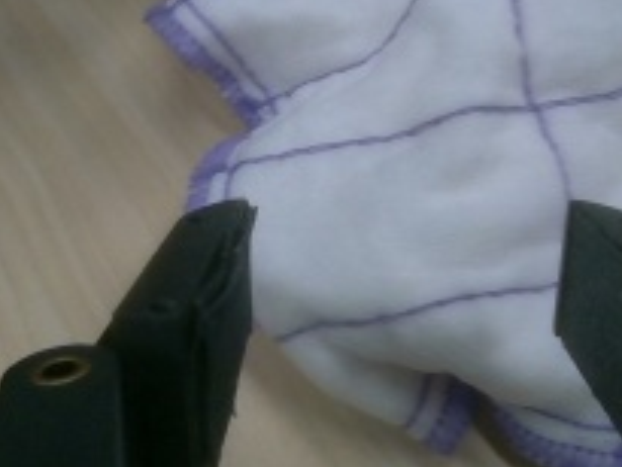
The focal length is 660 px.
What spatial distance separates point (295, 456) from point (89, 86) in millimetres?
132

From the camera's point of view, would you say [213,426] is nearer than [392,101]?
Yes

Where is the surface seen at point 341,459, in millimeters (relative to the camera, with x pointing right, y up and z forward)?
(7, -51, 151)

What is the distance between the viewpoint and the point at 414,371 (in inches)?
5.78

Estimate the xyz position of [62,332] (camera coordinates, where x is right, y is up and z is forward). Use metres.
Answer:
(-0.064, -0.025, 0.174)

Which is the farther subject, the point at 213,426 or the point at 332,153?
the point at 332,153

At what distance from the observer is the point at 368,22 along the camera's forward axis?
17.3 cm

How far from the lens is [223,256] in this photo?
0.277ft

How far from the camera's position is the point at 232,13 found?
0.588ft

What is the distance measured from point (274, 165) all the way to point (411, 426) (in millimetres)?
67

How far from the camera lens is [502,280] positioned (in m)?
0.130

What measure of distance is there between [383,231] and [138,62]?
11.7 cm

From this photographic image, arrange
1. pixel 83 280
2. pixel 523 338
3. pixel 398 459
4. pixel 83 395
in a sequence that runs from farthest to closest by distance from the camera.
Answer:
pixel 83 280
pixel 398 459
pixel 523 338
pixel 83 395

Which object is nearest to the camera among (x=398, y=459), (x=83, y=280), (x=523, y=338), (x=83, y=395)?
(x=83, y=395)

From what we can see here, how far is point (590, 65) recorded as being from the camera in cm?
15.1

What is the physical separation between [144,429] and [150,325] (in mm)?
11

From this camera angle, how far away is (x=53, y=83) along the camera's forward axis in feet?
0.702

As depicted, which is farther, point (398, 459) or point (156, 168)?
point (156, 168)

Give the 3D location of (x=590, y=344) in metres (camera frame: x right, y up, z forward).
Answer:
(0.038, -0.015, 0.089)

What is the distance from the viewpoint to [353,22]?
17.4 cm

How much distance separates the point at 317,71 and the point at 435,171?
52 mm

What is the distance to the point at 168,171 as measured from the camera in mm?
193

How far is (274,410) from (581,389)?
70 millimetres
